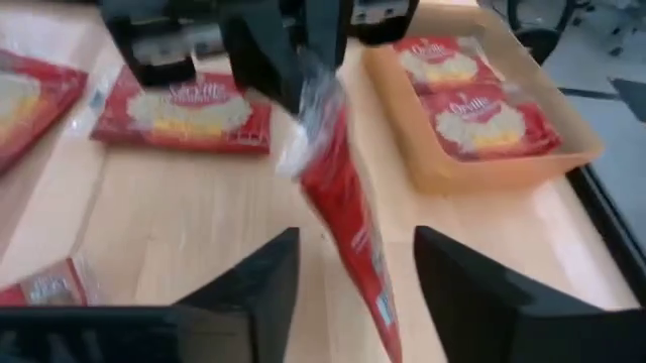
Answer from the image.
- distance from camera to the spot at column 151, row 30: 17.3 centimetres.
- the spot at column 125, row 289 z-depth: 23.2 centimetres.
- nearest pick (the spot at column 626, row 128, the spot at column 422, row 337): The spot at column 422, row 337.
